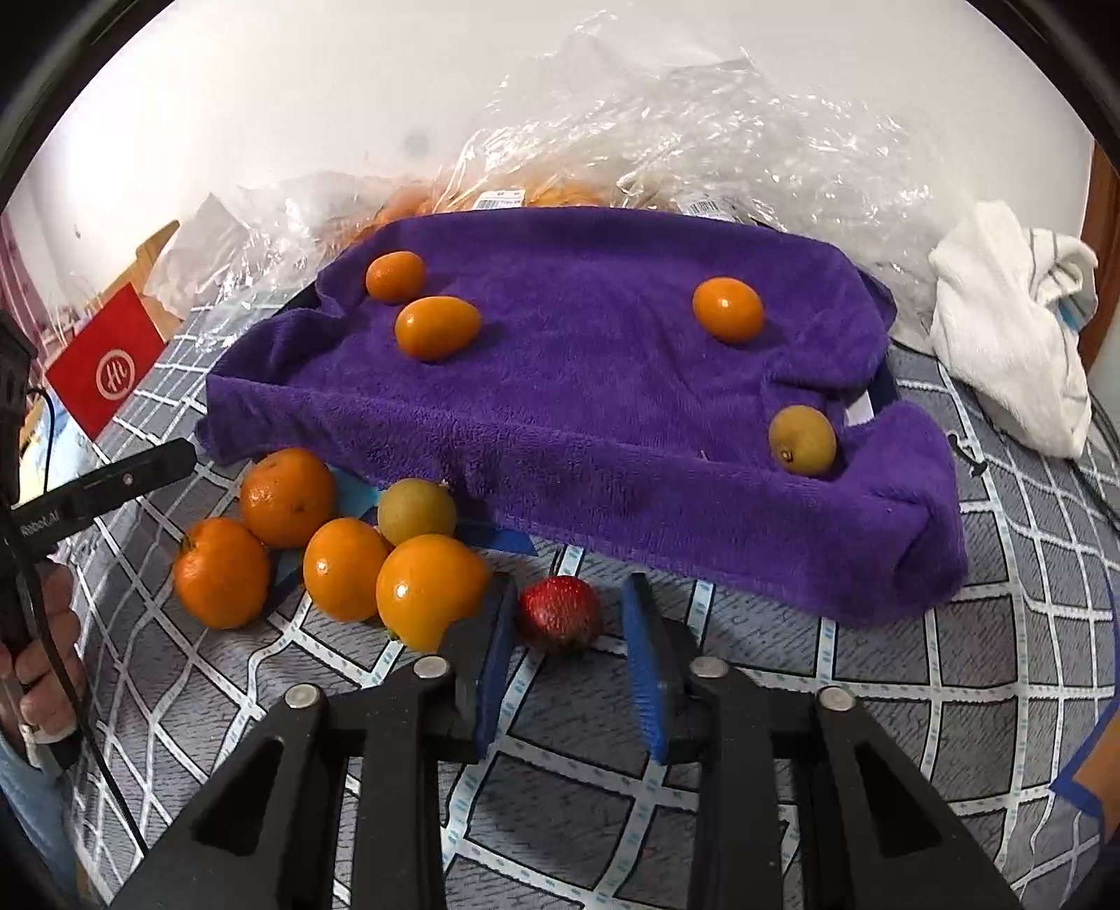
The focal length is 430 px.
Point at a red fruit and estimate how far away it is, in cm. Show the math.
Position in the image: (558, 614)
Endpoints: (557, 575), (562, 652)
Size in the image = √((562 − 557)² + (652 − 575)²) = 77 px
Physical size ≈ 2.0 cm
Depth = focal length × physical size ÷ size in the image = 430 × 2.0 ÷ 77 = 11.2 cm
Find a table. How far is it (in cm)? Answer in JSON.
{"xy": [876, 701], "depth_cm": 9.0}
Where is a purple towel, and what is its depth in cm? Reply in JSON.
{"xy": [596, 393], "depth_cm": 17.6}
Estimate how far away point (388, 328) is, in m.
0.23
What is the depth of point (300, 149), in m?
0.39
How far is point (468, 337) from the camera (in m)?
0.20
